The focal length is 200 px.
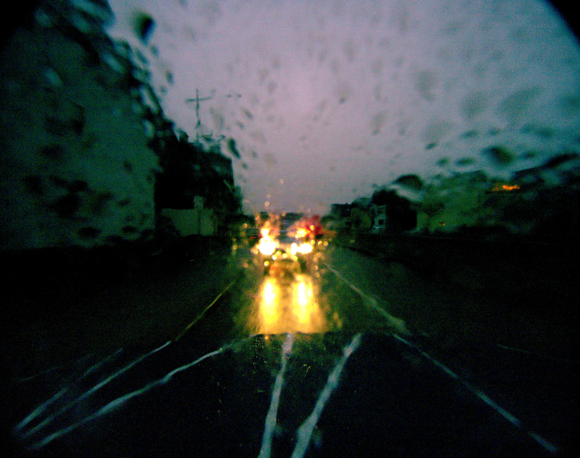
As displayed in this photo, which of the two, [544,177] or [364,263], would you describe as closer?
[364,263]

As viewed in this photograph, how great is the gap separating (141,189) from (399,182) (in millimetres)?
50020

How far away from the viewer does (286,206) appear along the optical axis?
7.98 metres

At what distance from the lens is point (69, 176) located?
23.6 ft

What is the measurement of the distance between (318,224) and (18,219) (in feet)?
54.3

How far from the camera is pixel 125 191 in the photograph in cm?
958

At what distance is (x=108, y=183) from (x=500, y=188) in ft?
123

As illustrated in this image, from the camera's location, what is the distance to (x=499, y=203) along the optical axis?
2373cm

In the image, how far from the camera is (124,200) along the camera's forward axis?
9481 millimetres

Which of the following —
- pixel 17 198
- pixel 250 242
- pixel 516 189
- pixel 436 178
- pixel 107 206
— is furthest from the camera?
pixel 436 178

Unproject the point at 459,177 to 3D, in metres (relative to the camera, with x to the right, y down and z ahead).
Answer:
(22.13, -7.15, 26.86)

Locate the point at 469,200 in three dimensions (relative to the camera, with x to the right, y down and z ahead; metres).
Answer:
(22.56, -3.87, 25.71)

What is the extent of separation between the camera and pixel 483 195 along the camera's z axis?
2471 cm

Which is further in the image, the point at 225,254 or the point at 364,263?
the point at 225,254

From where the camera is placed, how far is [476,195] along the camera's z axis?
2484 centimetres

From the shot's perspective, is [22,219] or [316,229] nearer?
[22,219]

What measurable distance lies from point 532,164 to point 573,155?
326cm

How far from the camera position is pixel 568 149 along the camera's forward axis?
19.7 meters

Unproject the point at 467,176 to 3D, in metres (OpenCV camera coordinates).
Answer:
(23.38, -7.25, 27.07)

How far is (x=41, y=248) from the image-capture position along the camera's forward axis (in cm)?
639

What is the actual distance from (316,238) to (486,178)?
2344 cm

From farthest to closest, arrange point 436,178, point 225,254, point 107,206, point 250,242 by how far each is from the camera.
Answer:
point 436,178 > point 250,242 > point 225,254 > point 107,206

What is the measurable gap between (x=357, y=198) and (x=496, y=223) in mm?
37935
